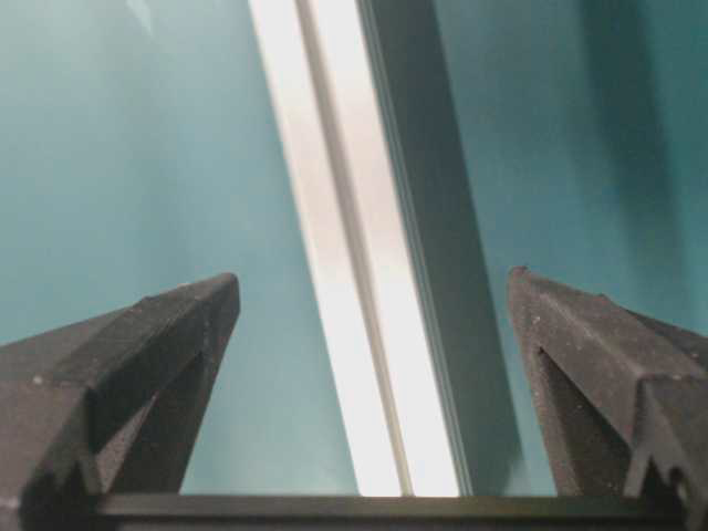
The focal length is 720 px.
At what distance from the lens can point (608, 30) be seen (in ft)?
0.79

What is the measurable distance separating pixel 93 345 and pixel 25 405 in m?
0.02

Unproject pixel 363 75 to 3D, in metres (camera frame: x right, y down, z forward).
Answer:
(0.004, -0.055, 0.196)

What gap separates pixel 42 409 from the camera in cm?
8.4

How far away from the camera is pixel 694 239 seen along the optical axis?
244 mm

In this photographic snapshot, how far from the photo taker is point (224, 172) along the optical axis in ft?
0.88

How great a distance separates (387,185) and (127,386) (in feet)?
0.39

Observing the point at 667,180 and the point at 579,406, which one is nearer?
the point at 579,406

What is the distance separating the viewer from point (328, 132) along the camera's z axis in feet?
0.65

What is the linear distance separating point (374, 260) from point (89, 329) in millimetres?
111

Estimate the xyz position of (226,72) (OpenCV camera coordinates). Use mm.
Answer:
(-45, -74, 262)

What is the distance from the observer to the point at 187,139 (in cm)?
26.7

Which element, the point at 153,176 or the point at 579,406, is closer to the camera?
the point at 579,406

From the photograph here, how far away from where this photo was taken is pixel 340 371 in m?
0.22

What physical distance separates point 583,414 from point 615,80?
0.15 m

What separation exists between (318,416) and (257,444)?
2.7 centimetres

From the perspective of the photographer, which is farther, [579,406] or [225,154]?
[225,154]

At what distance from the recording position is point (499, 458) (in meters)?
0.26

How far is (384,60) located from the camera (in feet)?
0.83

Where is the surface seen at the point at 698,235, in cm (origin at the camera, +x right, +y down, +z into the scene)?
(11.9, -1.4, 24.4)
